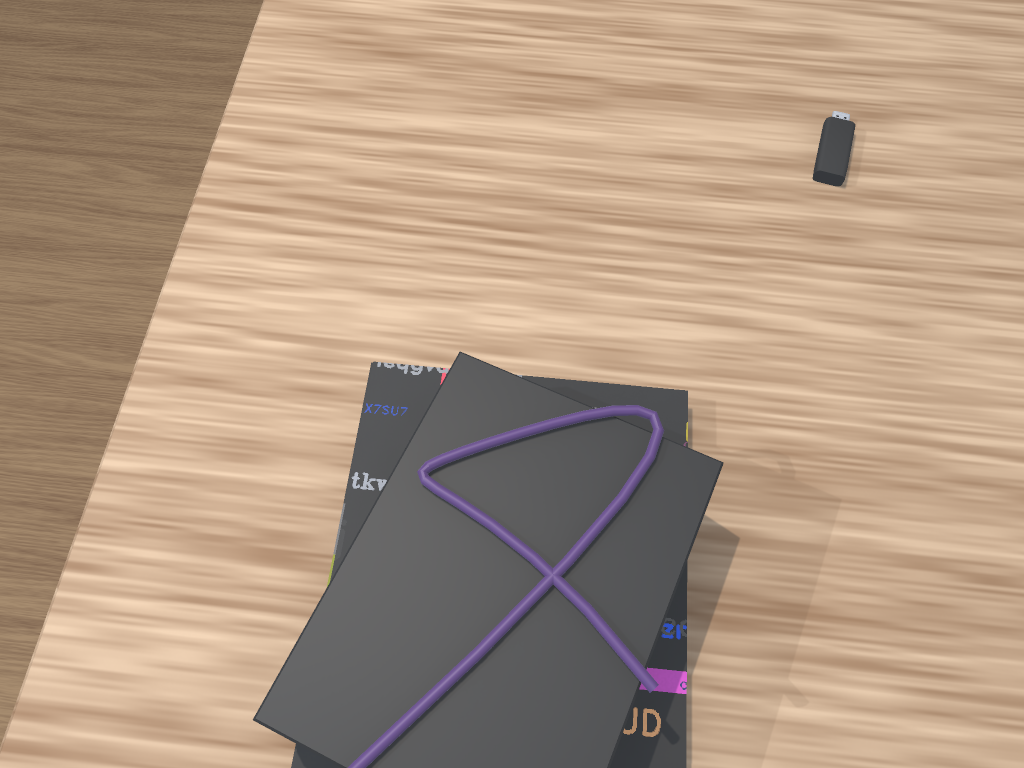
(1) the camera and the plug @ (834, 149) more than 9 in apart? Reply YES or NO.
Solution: YES
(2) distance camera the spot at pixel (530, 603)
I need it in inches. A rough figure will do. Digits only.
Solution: 9
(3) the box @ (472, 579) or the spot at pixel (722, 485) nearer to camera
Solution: box @ (472, 579)
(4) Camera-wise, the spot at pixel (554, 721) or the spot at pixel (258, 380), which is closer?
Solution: spot at pixel (554, 721)
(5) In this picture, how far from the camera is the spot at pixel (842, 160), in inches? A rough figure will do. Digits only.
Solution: 14
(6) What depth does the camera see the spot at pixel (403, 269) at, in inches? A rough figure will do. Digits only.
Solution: 14
